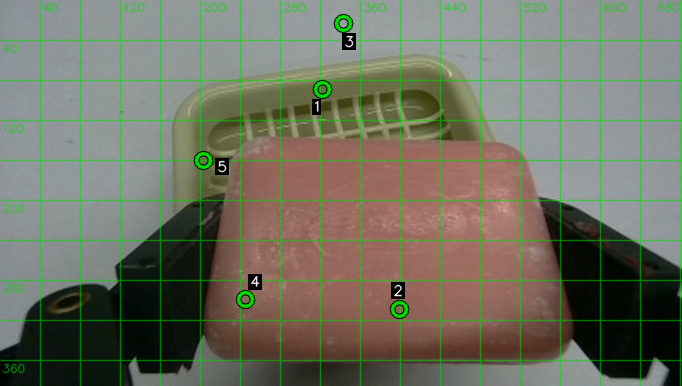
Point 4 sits 61mm from the camera.
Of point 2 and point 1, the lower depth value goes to point 2.
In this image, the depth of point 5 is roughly 137mm.
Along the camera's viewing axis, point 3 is 206mm out.
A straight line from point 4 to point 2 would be 27mm long.
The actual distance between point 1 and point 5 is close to 57mm.
